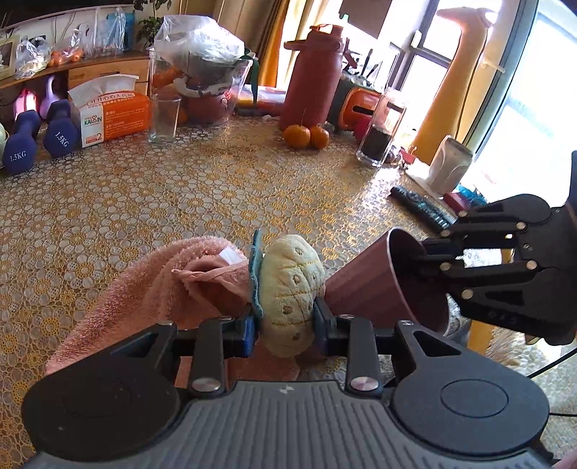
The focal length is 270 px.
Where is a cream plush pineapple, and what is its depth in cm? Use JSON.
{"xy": [290, 289], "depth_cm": 13.0}
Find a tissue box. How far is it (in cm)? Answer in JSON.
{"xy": [112, 115], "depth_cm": 33.9}
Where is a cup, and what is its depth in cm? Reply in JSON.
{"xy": [375, 281], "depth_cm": 14.1}
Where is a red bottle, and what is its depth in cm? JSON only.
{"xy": [310, 76], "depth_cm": 47.2}
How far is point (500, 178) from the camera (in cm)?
188.5
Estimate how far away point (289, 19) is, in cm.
118.3
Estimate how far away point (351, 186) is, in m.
0.456
